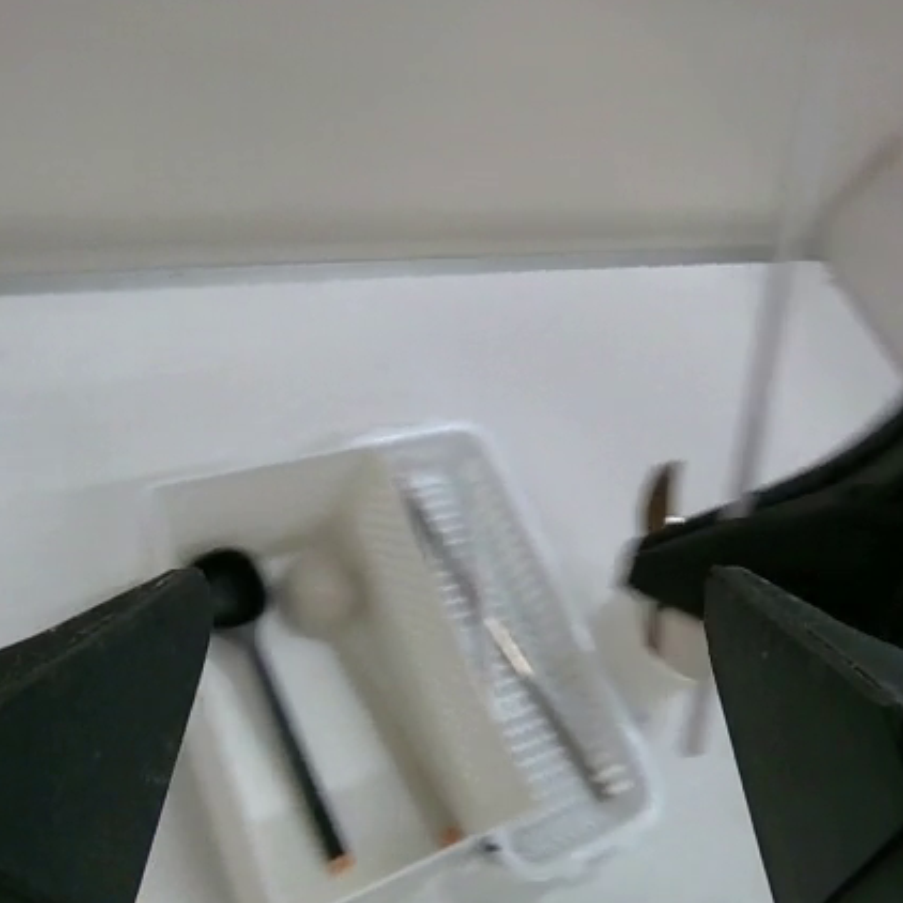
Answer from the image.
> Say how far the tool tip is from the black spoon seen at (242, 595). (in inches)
12.8 in.
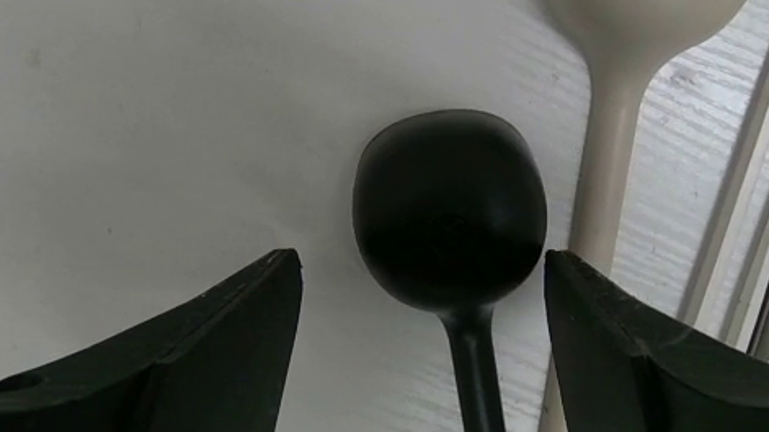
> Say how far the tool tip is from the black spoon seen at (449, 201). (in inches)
0.9 in.
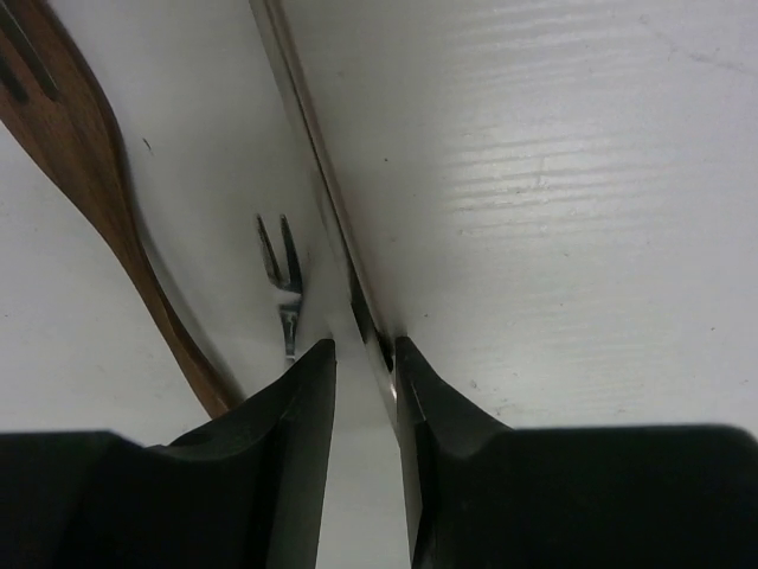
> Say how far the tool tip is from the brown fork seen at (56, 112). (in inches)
4.0 in.
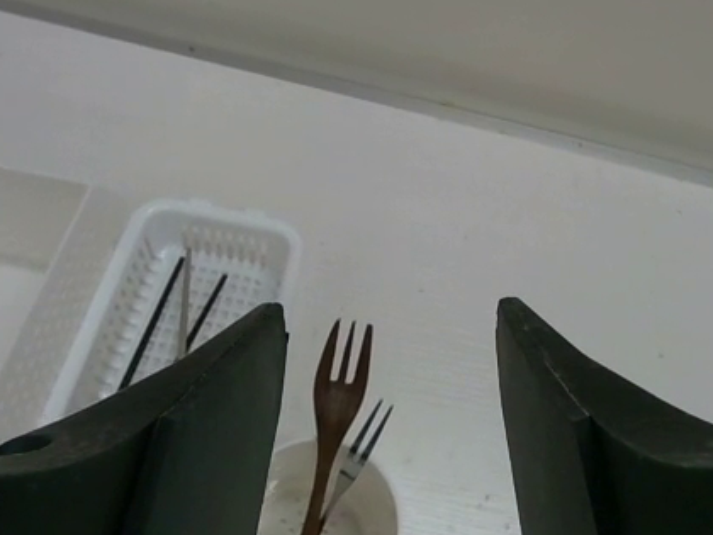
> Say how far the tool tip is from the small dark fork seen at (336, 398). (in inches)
6.7 in.
